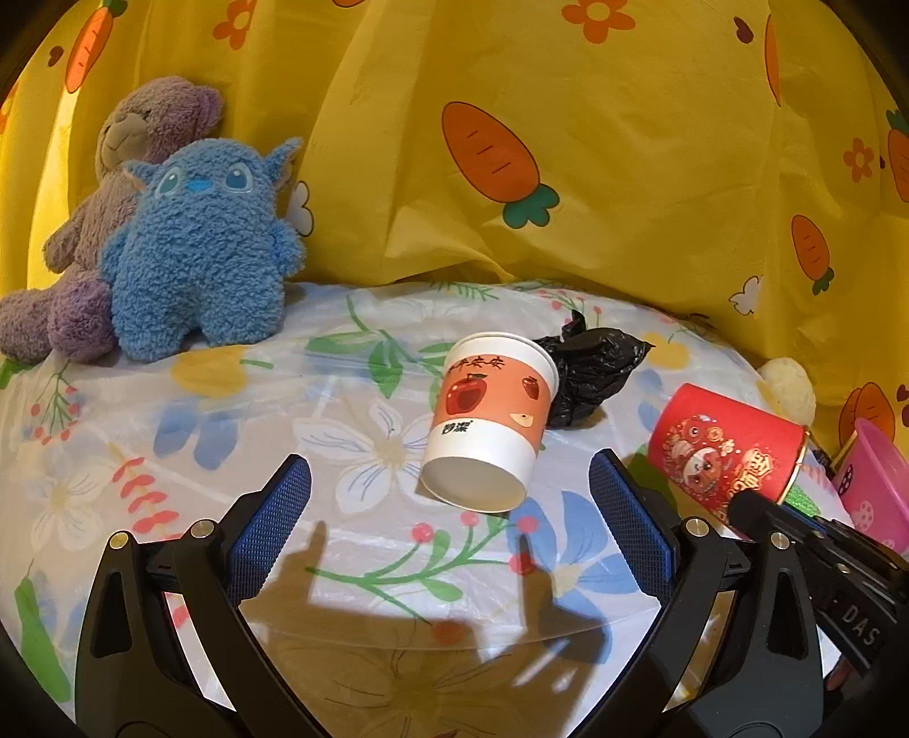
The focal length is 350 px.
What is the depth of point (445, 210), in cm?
33.8
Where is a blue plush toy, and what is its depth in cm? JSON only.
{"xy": [206, 255], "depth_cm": 20.7}
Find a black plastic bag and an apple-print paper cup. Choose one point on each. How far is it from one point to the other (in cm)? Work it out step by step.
Black plastic bag: at (595, 362), depth: about 20.4 cm
Apple-print paper cup: at (500, 385), depth: about 16.9 cm
Offset in the image plane: about 6.7 cm
Depth offset = 20.4 - 16.9 = 3.5 cm
Straight-line distance = sqrt(offset in the image plane^2 + depth offset^2) = sqrt(6.7^2 + 3.5^2) = 7.6 cm
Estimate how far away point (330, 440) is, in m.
0.197
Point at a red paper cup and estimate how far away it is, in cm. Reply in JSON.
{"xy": [717, 447], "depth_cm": 12.2}
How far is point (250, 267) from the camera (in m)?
0.237
